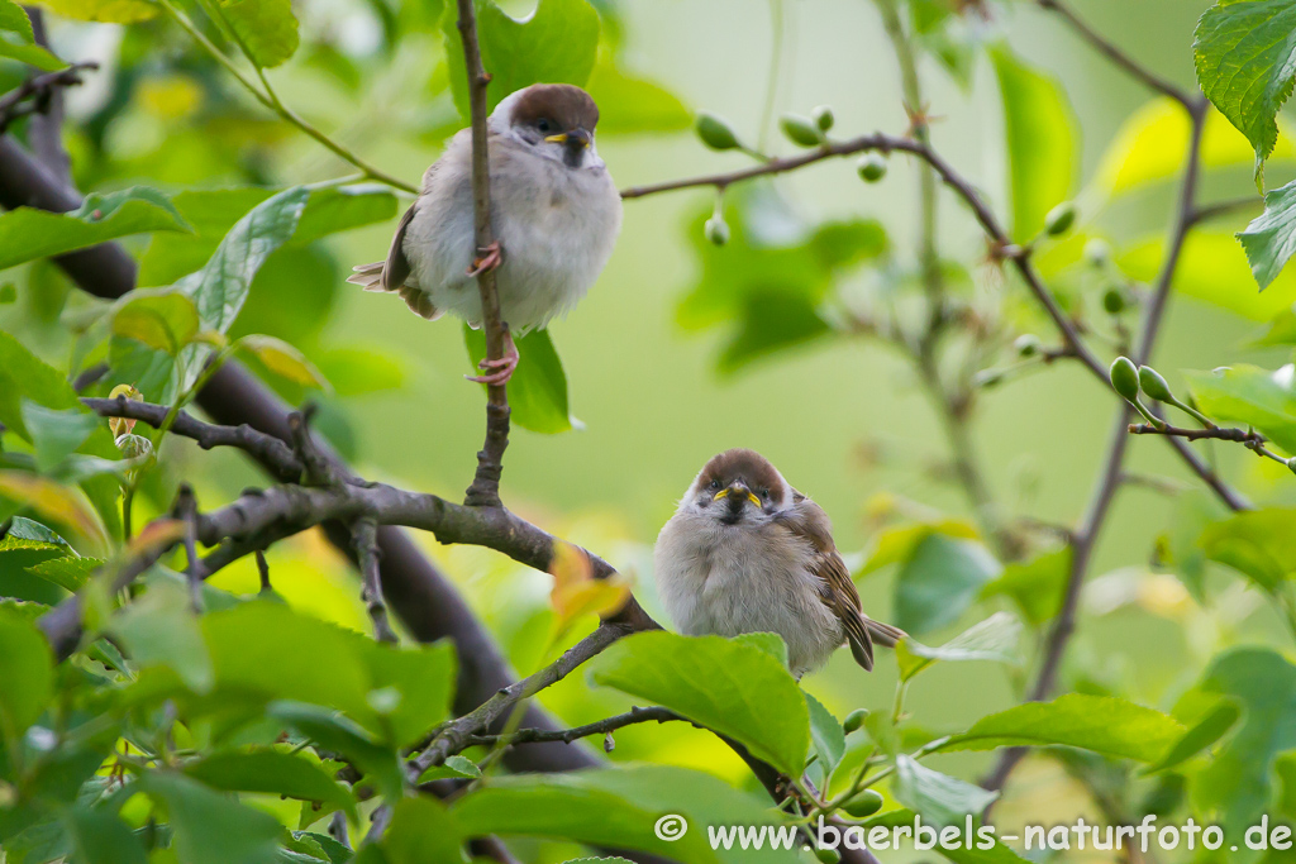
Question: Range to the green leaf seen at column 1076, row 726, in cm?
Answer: 36.0 centimetres

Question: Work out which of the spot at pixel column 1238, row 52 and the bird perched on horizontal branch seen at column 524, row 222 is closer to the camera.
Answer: the spot at pixel column 1238, row 52

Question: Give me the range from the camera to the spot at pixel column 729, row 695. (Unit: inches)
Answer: 13.0 inches

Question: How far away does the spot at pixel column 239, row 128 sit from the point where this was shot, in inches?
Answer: 27.8 inches

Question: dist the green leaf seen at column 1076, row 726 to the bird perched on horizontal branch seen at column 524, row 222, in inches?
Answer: 8.7 inches

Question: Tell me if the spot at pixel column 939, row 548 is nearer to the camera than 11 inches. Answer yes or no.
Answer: no

